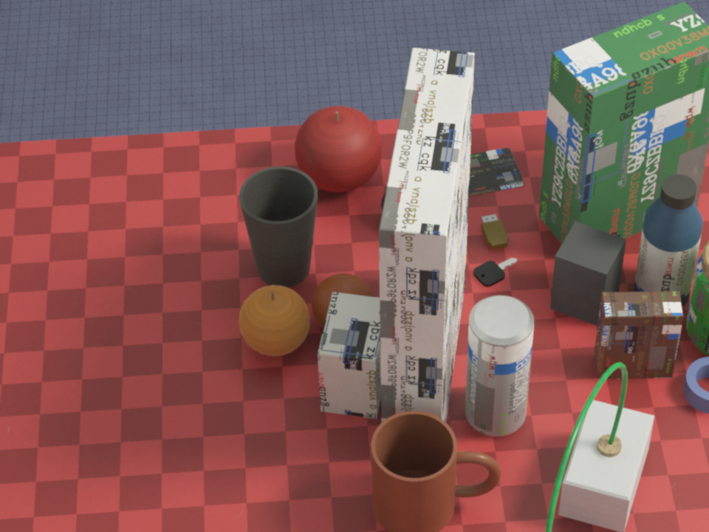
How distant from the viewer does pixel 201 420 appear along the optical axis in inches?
62.50

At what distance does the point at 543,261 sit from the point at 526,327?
23.4cm

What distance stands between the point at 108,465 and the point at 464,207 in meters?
0.377

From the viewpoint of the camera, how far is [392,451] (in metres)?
1.515

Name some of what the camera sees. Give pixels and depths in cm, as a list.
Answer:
- box (425, 234): 133.7 cm
- block (586, 271): 160.3 cm

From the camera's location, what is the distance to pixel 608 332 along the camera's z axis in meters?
1.558

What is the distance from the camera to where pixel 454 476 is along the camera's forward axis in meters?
1.477

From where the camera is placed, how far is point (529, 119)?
1.826 meters

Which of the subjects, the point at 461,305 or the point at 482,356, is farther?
the point at 461,305

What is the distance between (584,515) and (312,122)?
1.544 ft

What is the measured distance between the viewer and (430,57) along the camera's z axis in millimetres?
1461

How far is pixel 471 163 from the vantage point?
1.786 meters

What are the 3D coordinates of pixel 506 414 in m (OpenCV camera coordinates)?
(0.129, 0.126, 1.542)

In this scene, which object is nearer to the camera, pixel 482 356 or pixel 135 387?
pixel 482 356

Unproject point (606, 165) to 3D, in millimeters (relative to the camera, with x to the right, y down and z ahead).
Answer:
(225, -90, 1620)

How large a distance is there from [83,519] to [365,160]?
438 mm

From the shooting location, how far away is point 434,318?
55.42 inches
